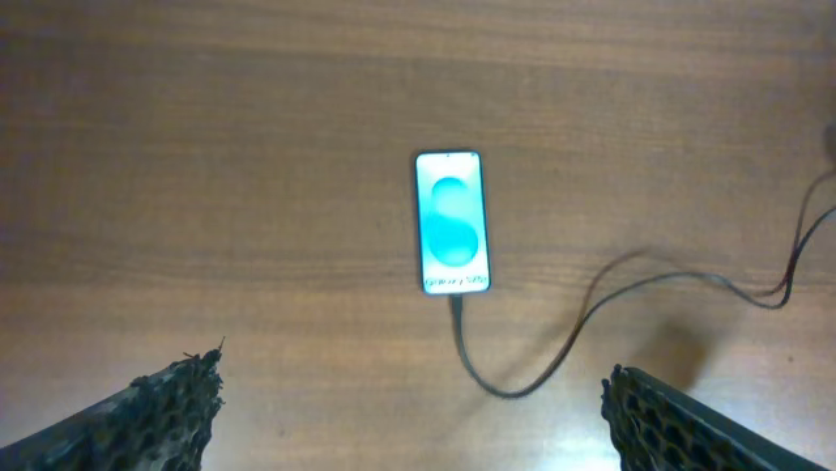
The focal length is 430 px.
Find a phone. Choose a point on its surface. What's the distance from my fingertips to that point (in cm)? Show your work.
Where the fingertips would meet: pixel (414, 386), depth ≈ 9.5 cm
Phone: pixel (448, 169), depth ≈ 48.6 cm
Ahead = object depth - fingertip depth = 48.6 - 9.5 = 39.1 cm
Right of the fingertips ≈ 3.5 cm
Down from the fingertips ≈ -11.0 cm
Straight-line distance = √(ahead² + right² + down²) = √(39.1² + 3.5² + (-11.0)²) = 40.8 cm
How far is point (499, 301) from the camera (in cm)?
47.8
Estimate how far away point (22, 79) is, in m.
0.465
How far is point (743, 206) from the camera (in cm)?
52.1
